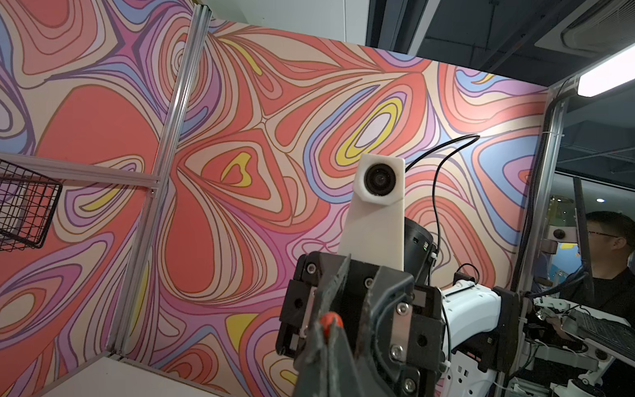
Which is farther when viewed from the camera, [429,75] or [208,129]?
[208,129]

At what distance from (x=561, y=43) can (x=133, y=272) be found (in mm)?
3336

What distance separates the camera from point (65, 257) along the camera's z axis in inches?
24.36

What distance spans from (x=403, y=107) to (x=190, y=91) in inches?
24.49

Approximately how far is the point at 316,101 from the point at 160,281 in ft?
2.165

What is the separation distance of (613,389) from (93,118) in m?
1.814

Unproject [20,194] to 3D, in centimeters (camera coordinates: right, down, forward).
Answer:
(-52.1, -0.8, 49.3)

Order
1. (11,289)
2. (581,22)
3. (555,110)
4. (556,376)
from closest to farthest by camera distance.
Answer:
(11,289), (555,110), (556,376), (581,22)

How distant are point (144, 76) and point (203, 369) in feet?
2.457

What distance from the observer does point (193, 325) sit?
2.618 feet

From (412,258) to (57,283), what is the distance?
0.752 meters

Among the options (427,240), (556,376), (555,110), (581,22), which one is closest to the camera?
(427,240)

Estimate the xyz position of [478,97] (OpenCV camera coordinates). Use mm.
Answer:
(436, -256, 720)

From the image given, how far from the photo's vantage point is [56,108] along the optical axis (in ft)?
1.711

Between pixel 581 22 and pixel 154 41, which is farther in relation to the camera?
pixel 581 22

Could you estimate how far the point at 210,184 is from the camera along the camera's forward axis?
2.631 ft

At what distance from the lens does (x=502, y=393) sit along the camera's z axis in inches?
27.34

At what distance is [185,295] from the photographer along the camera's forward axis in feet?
2.635

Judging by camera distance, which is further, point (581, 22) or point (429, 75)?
point (581, 22)

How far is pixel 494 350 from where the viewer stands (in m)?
0.429

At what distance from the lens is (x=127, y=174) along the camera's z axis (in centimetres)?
67.2

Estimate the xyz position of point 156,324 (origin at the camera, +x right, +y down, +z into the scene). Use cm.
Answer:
(-46.0, 33.7, 81.2)

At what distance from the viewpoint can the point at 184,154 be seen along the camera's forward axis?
0.813 m
